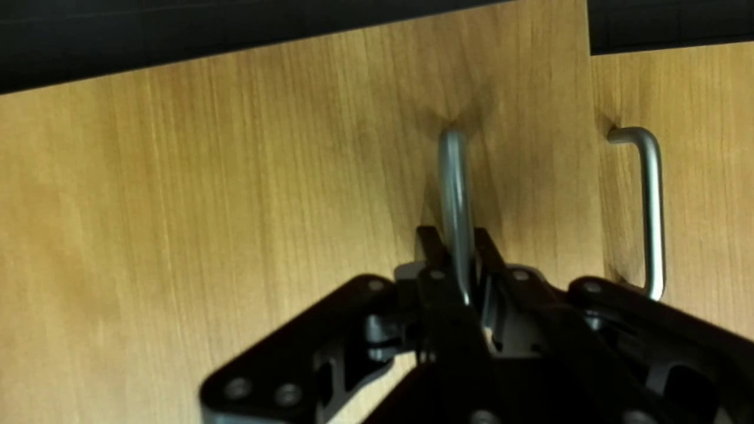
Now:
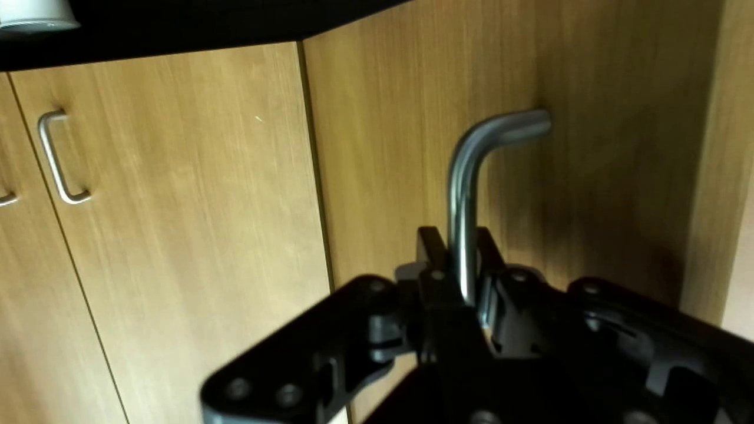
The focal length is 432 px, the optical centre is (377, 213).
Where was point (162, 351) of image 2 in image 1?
out of view
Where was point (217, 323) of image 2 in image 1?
out of view
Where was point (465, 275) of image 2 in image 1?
moved
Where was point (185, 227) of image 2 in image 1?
out of view
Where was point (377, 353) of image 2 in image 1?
on the gripper
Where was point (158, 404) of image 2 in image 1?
out of view
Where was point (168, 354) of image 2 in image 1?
out of view
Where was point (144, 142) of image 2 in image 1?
out of view
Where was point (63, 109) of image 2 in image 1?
out of view
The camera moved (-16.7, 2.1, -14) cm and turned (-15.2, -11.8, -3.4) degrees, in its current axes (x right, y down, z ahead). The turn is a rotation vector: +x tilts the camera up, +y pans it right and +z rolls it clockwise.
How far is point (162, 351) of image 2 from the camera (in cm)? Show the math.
Same point in image 1: out of view, so can't triangulate
Estimated depth ≈ 57.5 cm
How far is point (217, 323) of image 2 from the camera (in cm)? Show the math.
Same point in image 1: out of view, so can't triangulate
Estimated depth ≈ 54.6 cm
